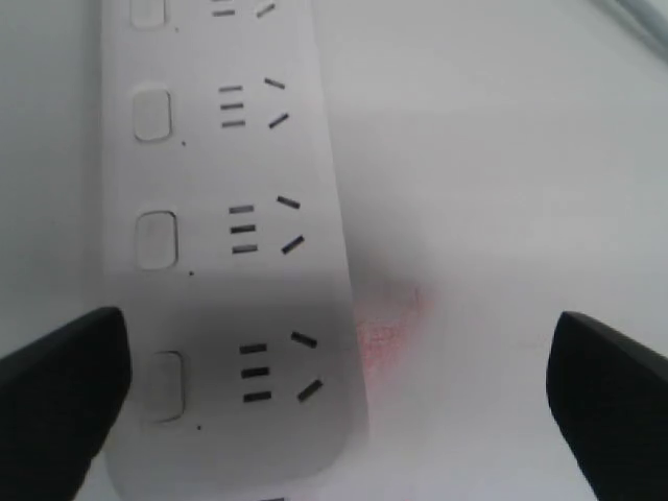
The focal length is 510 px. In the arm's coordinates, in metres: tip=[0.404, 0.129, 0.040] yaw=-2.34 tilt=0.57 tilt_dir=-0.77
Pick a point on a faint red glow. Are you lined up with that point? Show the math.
Faint red glow: at (386, 329)
Where the gripper would land: (336, 369)
Error right in the picture ≈ 0.019 m
Error up in the picture ≈ 0.012 m
Picture right, in the arm's axes = (cos(yaw), sin(yaw)) = (cos(-2.34), sin(-2.34)) = (-0.696, -0.718)
Picture up, in the arm's axes = (-sin(yaw), cos(yaw)) = (0.718, -0.696)
Move = error right * picture right + error up * picture up = 0.019 * (-0.696, -0.718) + 0.012 * (0.718, -0.696) = (-0.005, -0.022) m
Target = tip + move = (0.404, 0.129) + (-0.005, -0.022) = (0.399, 0.107) m
Distance to move = sqrt((-0.005)^2 + (-0.022)^2) = 0.023 m
Lined up (within 0.02 m)? 0.023 >= 0.02, so no
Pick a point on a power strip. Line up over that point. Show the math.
Power strip: at (272, 314)
Where the gripper would land: (336, 369)
Error right in the picture ≈ -0.019 m
Error up in the picture ≈ 0.015 m
Picture right, in the arm's axes = (cos(yaw), sin(yaw)) = (cos(-2.34), sin(-2.34)) = (-0.696, -0.718)
Picture up, in the arm's axes = (-sin(yaw), cos(yaw)) = (0.718, -0.696)
Move = error right * picture right + error up * picture up = -0.019 * (-0.696, -0.718) + 0.015 * (0.718, -0.696) = (0.024, 0.003) m
Target = tip + move = (0.404, 0.129) + (0.024, 0.003) = (0.428, 0.132) m
Distance to move = sqrt(0.024^2 + 0.003^2) = 0.024 m
Lined up before moving (within 0.02 m)? 0.024 >= 0.02, so no
